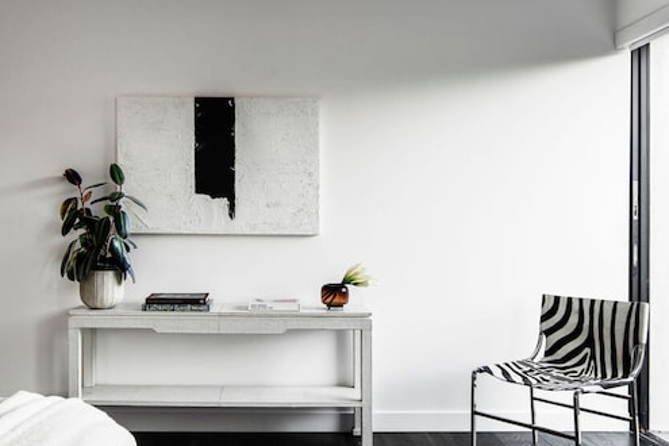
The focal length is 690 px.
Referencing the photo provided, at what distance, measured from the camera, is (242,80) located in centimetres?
394

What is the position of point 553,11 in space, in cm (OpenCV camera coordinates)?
(126, -122, 395)

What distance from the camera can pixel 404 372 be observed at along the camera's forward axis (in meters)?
3.94

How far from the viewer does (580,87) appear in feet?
13.0

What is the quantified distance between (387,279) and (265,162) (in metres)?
0.96

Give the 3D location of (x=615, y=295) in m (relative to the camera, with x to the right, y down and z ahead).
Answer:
(1.62, 0.42, 3.94)

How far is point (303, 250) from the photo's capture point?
394 centimetres

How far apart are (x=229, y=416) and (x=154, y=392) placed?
0.46 meters

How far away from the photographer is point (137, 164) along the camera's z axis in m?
3.88

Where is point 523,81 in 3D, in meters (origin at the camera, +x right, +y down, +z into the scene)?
(1.09, -0.81, 3.95)

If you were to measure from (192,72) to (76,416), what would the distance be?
7.74 feet

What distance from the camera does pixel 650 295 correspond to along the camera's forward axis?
3835 mm

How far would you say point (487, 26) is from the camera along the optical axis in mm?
3953

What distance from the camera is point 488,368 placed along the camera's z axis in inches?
134

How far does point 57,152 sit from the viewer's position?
155 inches

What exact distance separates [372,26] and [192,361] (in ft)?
7.12

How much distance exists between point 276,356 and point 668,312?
7.18 ft

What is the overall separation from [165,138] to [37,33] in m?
0.95
